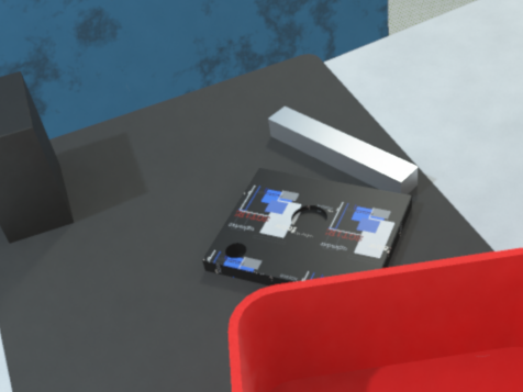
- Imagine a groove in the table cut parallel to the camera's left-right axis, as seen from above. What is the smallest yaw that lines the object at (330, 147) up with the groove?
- Approximately 44 deg.
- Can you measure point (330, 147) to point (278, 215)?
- Approximately 0.06 m.
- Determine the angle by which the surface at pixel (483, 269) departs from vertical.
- Approximately 0 deg.
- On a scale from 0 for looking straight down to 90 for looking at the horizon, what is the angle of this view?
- Approximately 48 deg.
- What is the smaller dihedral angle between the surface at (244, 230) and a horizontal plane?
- Approximately 0 deg.
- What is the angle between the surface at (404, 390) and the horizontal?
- Approximately 0 deg.
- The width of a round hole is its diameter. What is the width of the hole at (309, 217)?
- Approximately 0.02 m.
